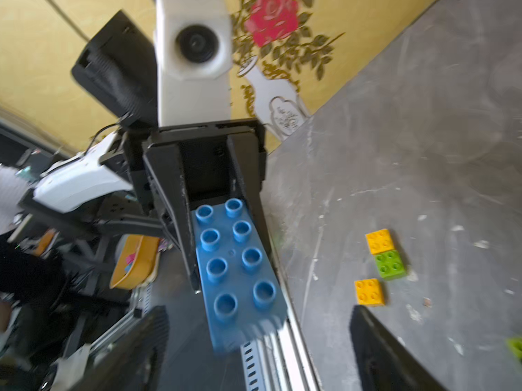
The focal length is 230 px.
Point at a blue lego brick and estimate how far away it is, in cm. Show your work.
Location: (245, 303)
Edge pixels: (201, 281), (270, 265)
Span in the image = √((270 − 201)² + (281 − 265)²) = 71 px
Actual span ≈ 3.2 cm
Distance = focal length × actual span / span in the image = 230 × 3.2 / 71 = 10.4 cm
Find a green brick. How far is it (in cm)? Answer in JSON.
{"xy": [388, 260], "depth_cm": 34.7}
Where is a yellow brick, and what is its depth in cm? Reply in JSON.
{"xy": [367, 287], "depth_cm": 34.6}
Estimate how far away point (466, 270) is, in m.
0.300
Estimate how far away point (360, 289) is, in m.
0.348
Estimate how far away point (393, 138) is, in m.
0.455
